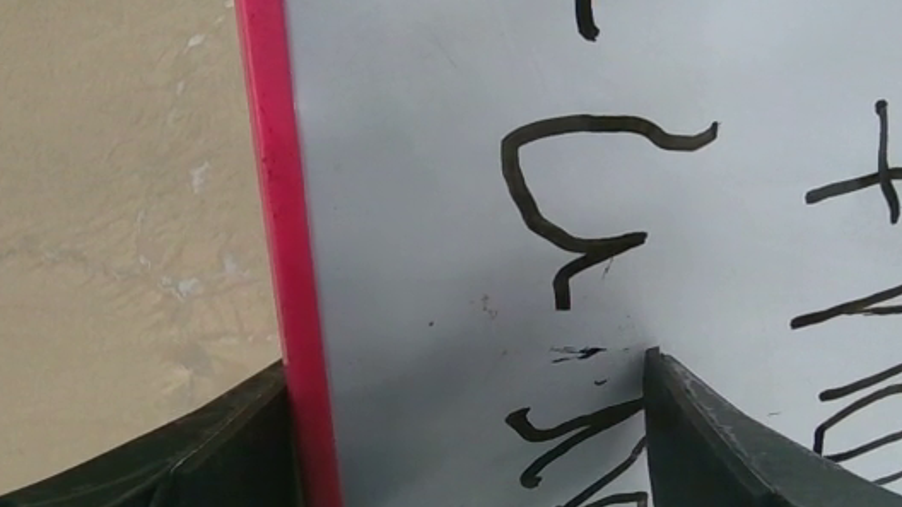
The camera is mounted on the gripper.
<question>Lateral offset, tool tip to the board at [733, 98]? Tell me briefly.</question>
<answer>0.049 m to the right, more or less.</answer>
<question>Does the TCP fall short of the board at [733, 98] after 0.01 m along its heading? Reply YES or NO.</question>
<answer>YES</answer>
